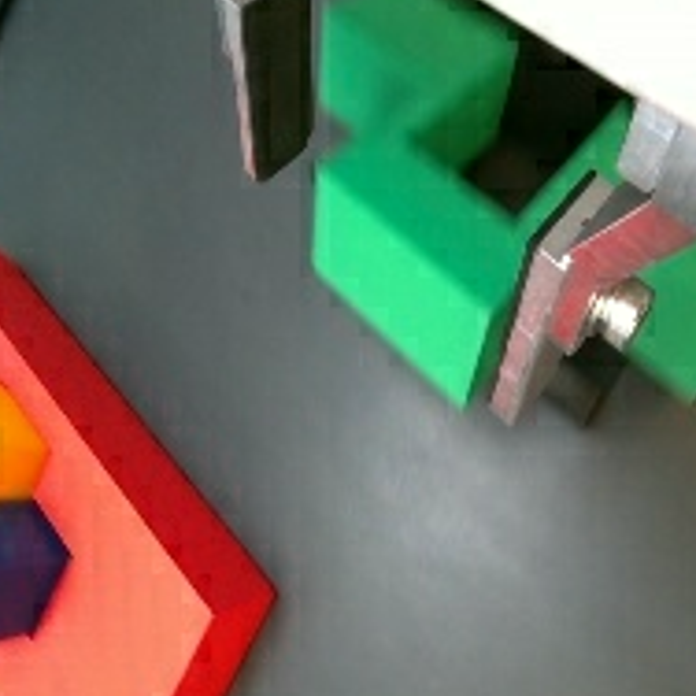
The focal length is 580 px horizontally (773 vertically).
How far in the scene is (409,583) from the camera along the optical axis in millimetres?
239

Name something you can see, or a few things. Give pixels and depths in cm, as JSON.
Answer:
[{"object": "red board", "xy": [116, 534], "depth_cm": 22.9}]

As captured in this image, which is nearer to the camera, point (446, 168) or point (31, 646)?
point (446, 168)

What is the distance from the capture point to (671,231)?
9.7 centimetres

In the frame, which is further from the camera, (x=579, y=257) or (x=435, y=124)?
(x=435, y=124)

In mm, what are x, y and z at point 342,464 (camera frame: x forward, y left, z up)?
(256, 2, -39)

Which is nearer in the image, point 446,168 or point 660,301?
point 660,301

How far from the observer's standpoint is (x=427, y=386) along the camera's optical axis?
0.247 meters

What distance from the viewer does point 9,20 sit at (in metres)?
0.375

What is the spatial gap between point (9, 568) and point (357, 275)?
0.505ft

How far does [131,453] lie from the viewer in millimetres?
262

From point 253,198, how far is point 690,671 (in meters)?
0.237

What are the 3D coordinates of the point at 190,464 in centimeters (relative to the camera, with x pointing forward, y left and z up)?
(28.4, 7.7, -4.3)

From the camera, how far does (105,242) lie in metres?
0.321

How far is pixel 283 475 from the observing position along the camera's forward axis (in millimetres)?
265

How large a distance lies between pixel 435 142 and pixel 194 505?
6.30 inches

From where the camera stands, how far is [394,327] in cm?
17.6

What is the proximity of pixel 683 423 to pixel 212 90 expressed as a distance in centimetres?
24.9
